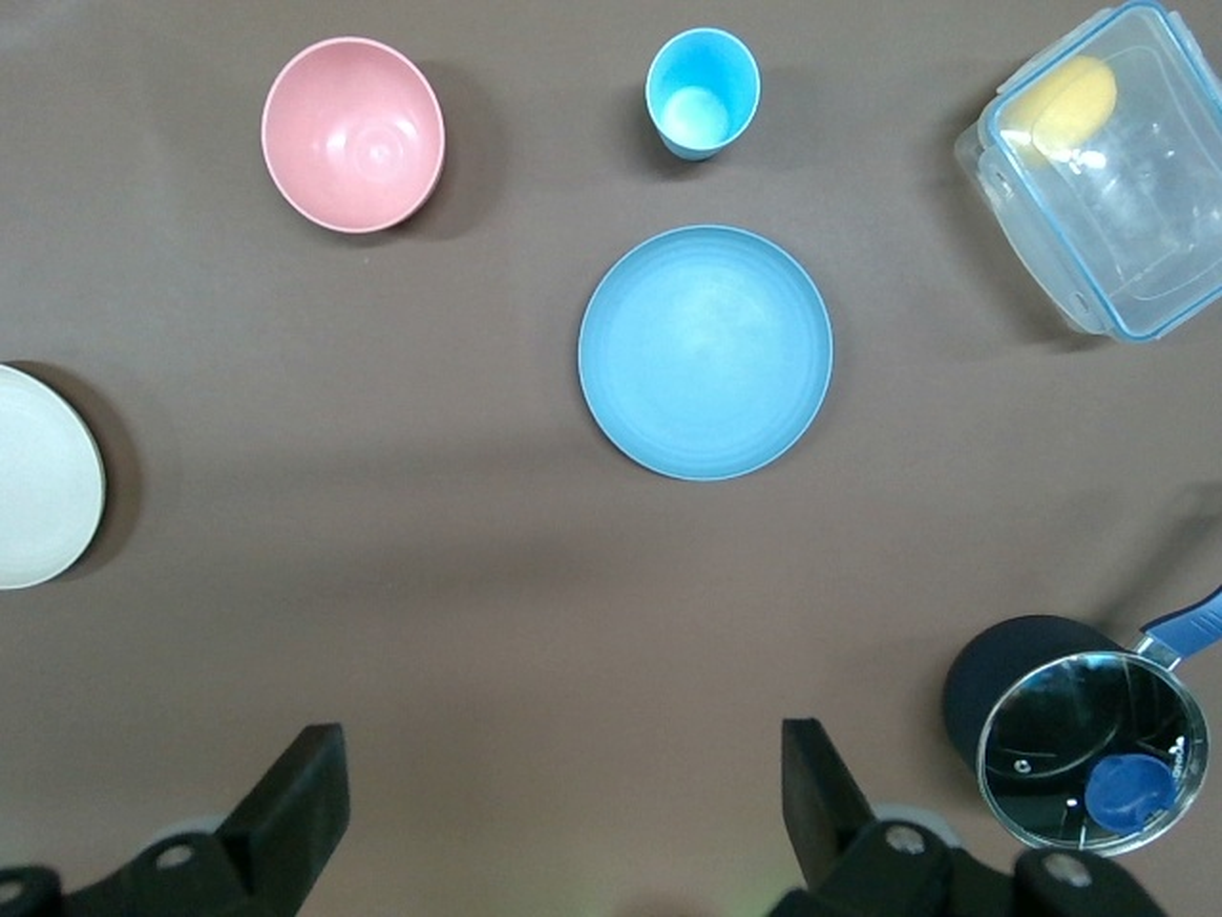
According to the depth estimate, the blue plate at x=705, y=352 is 60cm from the camera.
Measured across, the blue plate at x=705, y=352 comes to 20cm.
